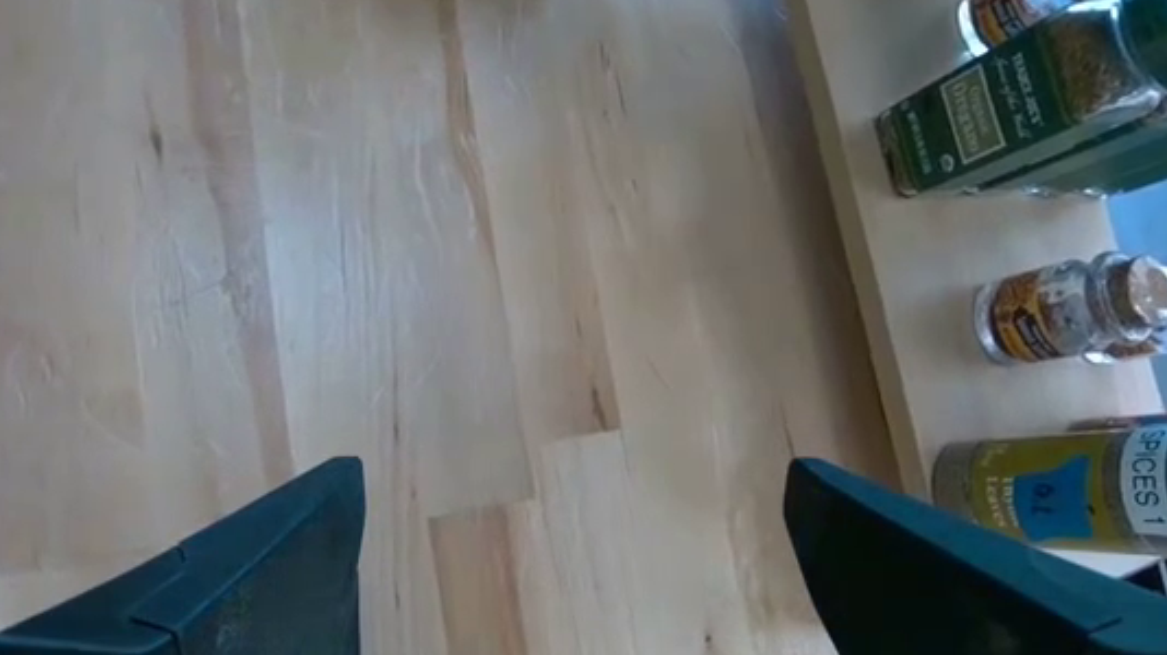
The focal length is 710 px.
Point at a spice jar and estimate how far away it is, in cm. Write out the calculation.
Position in the image: (1069, 308)
Edge pixels: (1063, 262), (1083, 351)
Apparent span = √((1083 - 1063)² + (351 - 262)²) = 91 px
Physical span ≈ 3.9 cm
Distance = focal length · physical span / apparent span = 710 · 3.9 / 91 = 30.4 cm
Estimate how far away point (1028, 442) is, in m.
0.271
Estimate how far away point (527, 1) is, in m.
0.310
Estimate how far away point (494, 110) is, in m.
0.293
